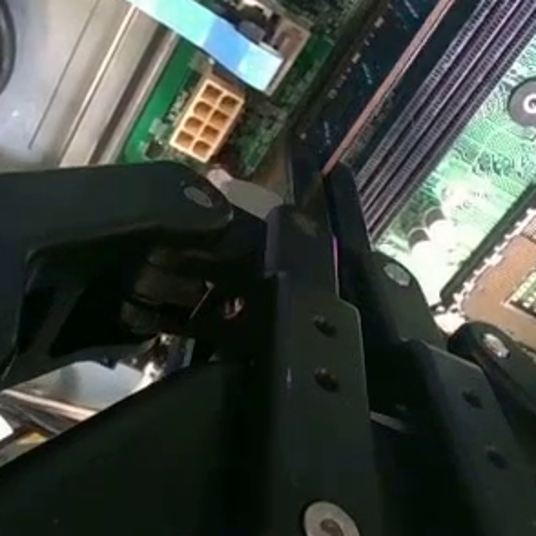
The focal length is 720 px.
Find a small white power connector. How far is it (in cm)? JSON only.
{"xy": [208, 117], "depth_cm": 16.3}
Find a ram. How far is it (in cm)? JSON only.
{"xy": [416, 42], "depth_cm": 14.4}
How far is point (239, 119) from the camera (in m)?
0.167
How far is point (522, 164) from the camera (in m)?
0.182
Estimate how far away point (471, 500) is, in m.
0.073
